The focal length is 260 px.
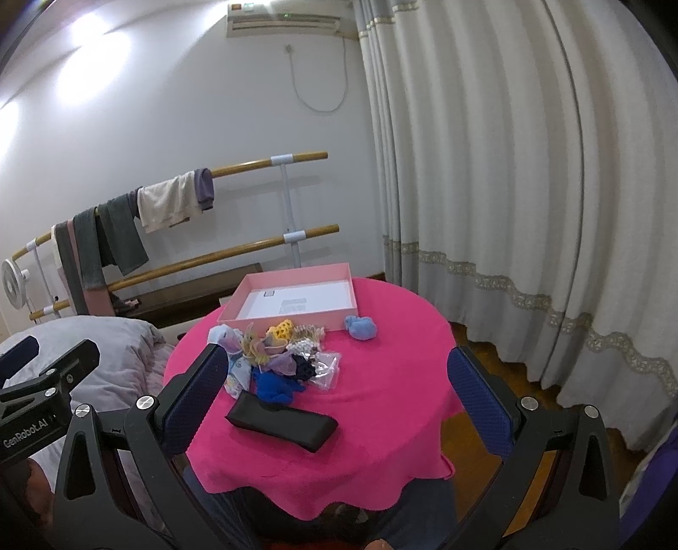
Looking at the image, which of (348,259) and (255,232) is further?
(348,259)

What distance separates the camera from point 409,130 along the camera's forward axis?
1471mm

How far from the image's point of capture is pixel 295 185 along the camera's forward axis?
1.787m

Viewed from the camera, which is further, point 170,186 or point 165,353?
point 170,186

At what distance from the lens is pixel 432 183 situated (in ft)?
4.682

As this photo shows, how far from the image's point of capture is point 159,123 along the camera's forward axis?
1.241m

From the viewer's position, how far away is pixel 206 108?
4.428 feet

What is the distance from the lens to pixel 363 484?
0.781 ft

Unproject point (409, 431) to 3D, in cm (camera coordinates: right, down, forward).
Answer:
(9.5, 20.4, 28.1)

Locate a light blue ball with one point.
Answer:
[360,328]

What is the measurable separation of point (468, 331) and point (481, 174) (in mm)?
900

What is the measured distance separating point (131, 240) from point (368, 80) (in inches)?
73.07

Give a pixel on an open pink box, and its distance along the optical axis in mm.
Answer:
(296, 282), 727 mm

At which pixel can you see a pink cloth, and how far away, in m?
[381, 401], 0.339 m

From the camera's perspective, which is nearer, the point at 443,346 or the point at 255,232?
the point at 443,346

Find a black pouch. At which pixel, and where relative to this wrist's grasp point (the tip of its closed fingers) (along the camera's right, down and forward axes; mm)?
(281, 423), offset (-68, 150, 151)

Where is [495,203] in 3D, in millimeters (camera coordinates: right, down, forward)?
(760, -327, 1050)

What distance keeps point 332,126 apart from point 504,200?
1325mm

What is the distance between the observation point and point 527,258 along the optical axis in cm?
91.5

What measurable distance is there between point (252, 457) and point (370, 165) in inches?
81.02

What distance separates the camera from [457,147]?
3.786ft
